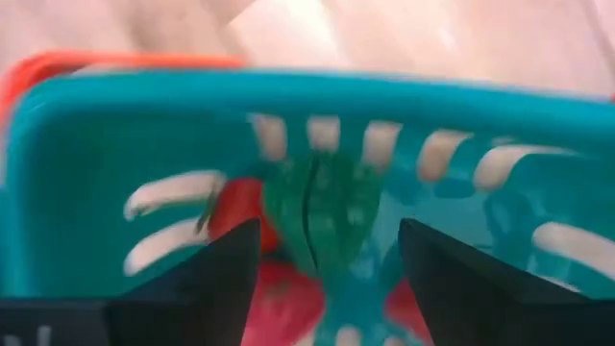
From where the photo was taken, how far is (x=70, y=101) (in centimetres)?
7.2

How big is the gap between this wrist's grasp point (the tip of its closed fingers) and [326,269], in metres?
0.046

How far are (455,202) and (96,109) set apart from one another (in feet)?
0.486

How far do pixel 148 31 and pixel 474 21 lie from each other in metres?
0.162

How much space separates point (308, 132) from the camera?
0.506 ft

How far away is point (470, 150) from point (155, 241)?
158mm

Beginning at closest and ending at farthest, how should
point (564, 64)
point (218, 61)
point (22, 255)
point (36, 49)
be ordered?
point (22, 255) → point (564, 64) → point (218, 61) → point (36, 49)

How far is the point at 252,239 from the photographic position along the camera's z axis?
9.0 centimetres

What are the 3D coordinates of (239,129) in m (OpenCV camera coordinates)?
(-0.032, -0.022, 0.151)

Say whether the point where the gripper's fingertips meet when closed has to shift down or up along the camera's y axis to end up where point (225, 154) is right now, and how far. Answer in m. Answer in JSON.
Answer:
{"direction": "up", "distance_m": 0.029}

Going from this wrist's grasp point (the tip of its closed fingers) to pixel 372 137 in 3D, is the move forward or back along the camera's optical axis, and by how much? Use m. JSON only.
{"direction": "forward", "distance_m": 0.042}

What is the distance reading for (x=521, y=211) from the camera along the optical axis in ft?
0.479

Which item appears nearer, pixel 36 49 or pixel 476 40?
pixel 476 40

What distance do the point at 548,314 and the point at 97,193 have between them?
0.136m

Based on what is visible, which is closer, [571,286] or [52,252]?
[52,252]

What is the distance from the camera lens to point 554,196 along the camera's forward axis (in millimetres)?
138

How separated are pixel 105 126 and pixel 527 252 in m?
0.185

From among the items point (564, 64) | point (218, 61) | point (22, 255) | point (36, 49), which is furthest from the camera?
point (36, 49)

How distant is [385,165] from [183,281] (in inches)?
4.49

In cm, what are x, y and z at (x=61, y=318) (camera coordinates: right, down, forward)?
(-2.7, 1.6, 3.4)

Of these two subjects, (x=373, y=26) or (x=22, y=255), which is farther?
(x=373, y=26)

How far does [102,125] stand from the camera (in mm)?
92

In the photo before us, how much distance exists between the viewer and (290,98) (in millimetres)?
58

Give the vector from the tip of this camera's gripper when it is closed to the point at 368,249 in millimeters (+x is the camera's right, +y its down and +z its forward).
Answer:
(22, 20, 52)

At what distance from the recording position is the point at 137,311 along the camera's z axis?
3.9 centimetres

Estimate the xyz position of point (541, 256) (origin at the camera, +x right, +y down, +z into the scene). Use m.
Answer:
(0.113, 0.039, 0.147)

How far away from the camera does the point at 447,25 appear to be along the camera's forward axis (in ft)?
0.449
